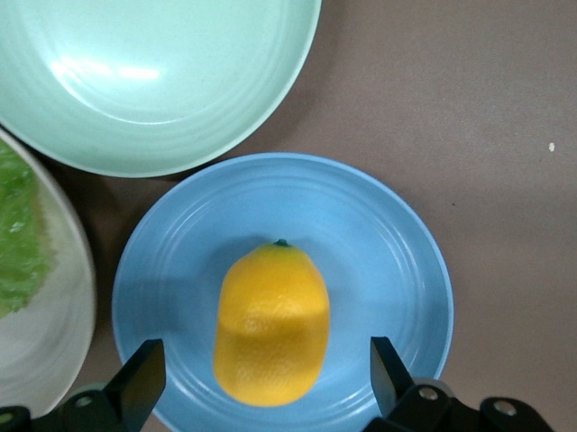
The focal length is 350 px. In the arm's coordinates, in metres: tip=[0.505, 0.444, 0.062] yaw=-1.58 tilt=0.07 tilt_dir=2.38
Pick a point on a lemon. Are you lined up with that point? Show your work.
Lemon: at (273, 324)
Where the gripper would land: (267, 344)
Error right in the image ~ 0.003 m
Error up in the image ~ 0.010 m
Image right, in the arm's axes = (cos(yaw), sin(yaw)) = (cos(-1.58), sin(-1.58)) = (-0.009, -1.000)
Image up, in the arm's axes = (-sin(yaw), cos(yaw)) = (1.000, -0.009)
Move = error right * image right + error up * image up = 0.003 * (-0.009, -1.000) + 0.010 * (1.000, -0.009) = (0.010, -0.003) m
Goal = tip + move = (0.505, 0.444) + (0.010, -0.003) = (0.515, 0.441) m
Distance to move = sqrt(0.010**2 + (-0.003)**2) = 0.010 m
Lined up (within 0.02 m)? 0.010 < 0.02, so yes
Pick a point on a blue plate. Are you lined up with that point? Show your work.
Blue plate: at (375, 254)
Where the gripper would land: (267, 344)
Error right in the image ~ 0.061 m
Error up in the image ~ 0.029 m
Image right, in the arm's axes = (cos(yaw), sin(yaw)) = (cos(-1.58), sin(-1.58)) = (-0.009, -1.000)
Image up, in the arm's axes = (-sin(yaw), cos(yaw)) = (1.000, -0.009)
Move = error right * image right + error up * image up = 0.061 * (-0.009, -1.000) + 0.029 * (1.000, -0.009) = (0.028, -0.061) m
Goal = tip + move = (0.505, 0.444) + (0.028, -0.061) = (0.533, 0.383) m
Distance to move = sqrt(0.028**2 + (-0.061)**2) = 0.067 m
Lined up (within 0.02 m)? 0.067 >= 0.02, so no
